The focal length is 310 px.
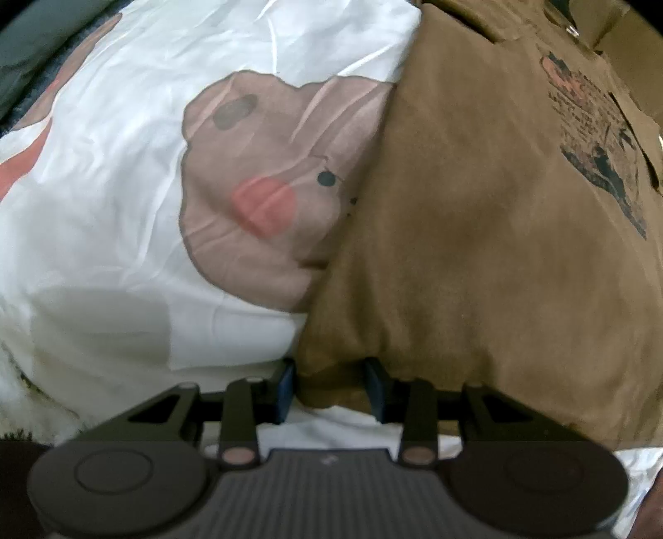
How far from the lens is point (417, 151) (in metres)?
0.146

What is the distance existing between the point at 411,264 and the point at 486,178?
0.070 m

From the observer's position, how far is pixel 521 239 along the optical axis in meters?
0.148

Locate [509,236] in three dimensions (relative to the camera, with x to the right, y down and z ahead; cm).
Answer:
(9.7, -3.0, 14.7)

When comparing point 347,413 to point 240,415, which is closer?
point 240,415

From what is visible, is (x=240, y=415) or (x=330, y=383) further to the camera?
(x=330, y=383)

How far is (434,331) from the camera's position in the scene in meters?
0.140

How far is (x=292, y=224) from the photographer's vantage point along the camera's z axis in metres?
0.154

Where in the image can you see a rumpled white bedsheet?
[123,124]

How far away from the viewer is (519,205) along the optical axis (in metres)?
0.149

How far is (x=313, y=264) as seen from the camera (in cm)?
15.6

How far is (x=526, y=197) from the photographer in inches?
5.95

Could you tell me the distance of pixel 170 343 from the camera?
145 millimetres

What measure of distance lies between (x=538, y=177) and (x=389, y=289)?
0.428 ft

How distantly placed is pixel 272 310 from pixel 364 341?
4.8 cm

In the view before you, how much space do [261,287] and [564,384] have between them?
0.193 metres

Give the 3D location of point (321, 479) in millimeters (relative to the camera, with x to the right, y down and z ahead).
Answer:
(-2, 36, 52)
